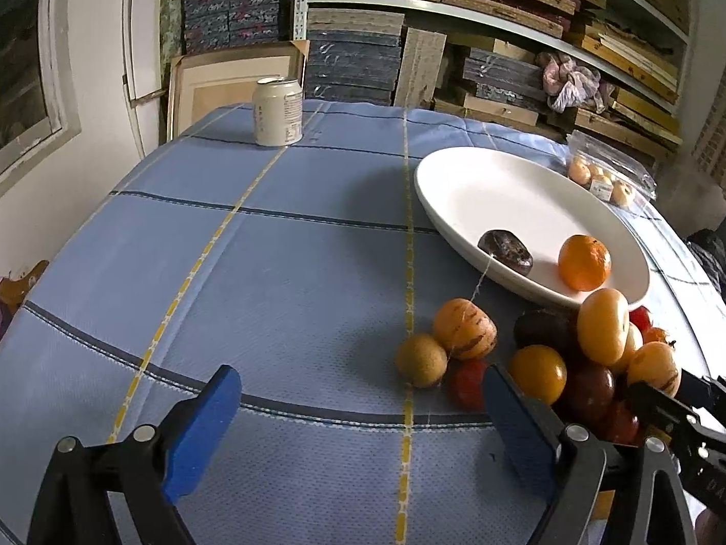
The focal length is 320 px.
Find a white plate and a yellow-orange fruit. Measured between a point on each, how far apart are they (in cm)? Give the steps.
White plate: pixel (470, 190), depth ≈ 31.6 cm
Yellow-orange fruit: pixel (464, 330), depth ≈ 15.8 cm
Difference in the image plane ≈ 13.7 cm
Depth difference = 31.6 − 15.8 = 15.8 cm
Straight-line distance = √(difference in the image plane² + depth difference²) = √(13.7² + 15.8²) = 20.9 cm
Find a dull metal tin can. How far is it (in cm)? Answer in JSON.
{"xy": [279, 98], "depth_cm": 32.9}
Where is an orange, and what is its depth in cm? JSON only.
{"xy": [584, 260], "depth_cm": 19.9}
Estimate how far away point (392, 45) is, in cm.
103.3
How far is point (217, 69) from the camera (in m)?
1.014
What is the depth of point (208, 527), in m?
0.100
